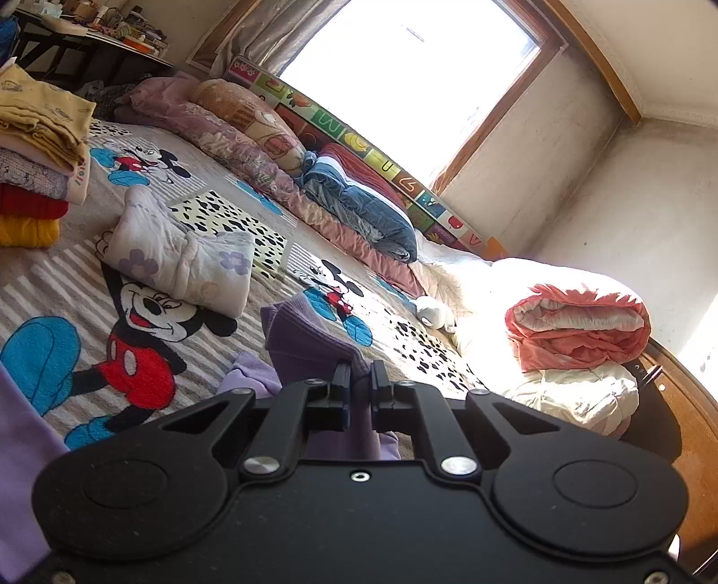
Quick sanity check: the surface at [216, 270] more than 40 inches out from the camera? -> no
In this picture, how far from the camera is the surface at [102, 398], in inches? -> 8.3 inches, roughly.
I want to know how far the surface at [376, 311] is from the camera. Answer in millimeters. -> Roughly 895 millimeters.
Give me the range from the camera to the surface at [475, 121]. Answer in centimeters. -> I'd estimate 161.1 centimeters.
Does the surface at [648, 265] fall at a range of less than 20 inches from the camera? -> no
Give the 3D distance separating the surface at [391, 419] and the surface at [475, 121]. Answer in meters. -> It comes to 1.904 meters.
